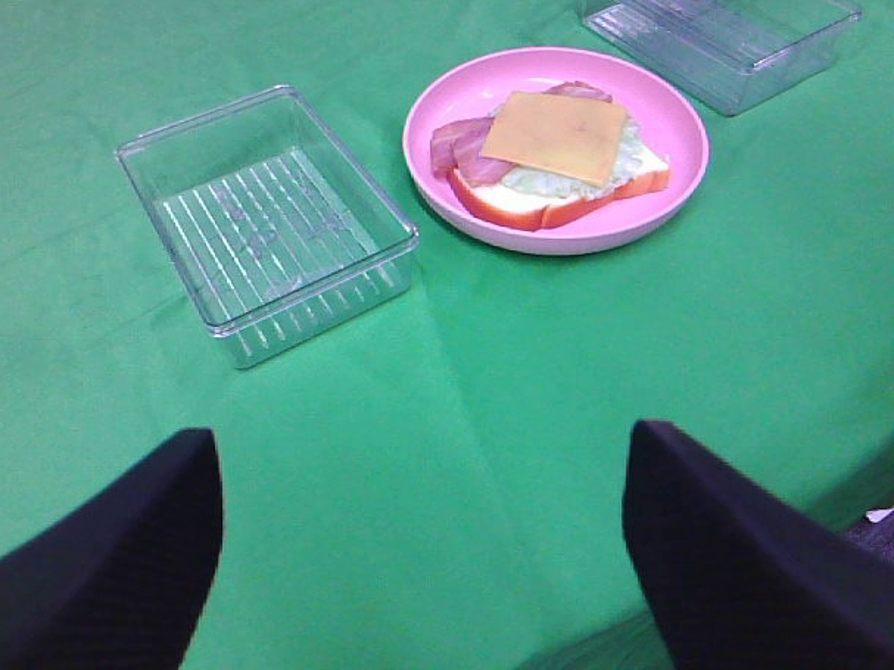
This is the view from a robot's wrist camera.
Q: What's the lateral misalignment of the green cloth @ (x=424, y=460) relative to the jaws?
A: 0.6 cm right
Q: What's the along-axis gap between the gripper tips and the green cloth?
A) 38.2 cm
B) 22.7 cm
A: B) 22.7 cm
